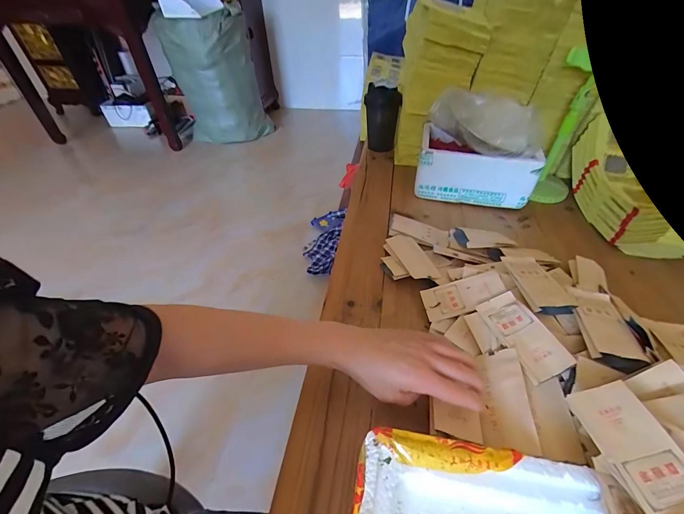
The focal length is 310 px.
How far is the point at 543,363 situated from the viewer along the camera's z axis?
35.2cm

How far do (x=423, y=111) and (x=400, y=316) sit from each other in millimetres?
492

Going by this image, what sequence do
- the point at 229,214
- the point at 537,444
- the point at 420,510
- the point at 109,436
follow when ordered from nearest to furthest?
the point at 420,510 → the point at 537,444 → the point at 109,436 → the point at 229,214

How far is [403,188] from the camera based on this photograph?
2.323ft

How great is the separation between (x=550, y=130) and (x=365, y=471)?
0.760 metres

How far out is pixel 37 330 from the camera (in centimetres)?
18.4

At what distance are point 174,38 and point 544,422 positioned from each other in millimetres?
1940

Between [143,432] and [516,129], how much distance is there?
107.1cm

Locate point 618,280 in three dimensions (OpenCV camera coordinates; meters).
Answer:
(0.469, 0.040, 0.527)

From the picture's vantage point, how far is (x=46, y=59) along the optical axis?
177.3 cm

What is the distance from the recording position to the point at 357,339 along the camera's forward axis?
0.324 meters

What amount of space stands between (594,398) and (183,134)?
2.422 meters

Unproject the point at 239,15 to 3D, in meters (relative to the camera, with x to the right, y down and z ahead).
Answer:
(-0.578, -1.357, 1.742)

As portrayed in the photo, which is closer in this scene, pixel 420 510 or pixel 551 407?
pixel 420 510

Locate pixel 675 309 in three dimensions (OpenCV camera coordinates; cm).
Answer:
(51.5, 8.1, 47.9)

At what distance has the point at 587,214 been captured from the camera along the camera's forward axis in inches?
25.31

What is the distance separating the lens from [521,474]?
27.3 centimetres

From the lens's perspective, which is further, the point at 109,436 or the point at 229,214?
the point at 229,214

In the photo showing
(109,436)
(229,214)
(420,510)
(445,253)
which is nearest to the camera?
(420,510)

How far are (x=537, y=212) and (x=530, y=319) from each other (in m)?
0.357

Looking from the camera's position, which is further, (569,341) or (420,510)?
(569,341)

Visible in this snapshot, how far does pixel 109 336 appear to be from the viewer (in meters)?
0.229

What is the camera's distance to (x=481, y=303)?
16.48 inches
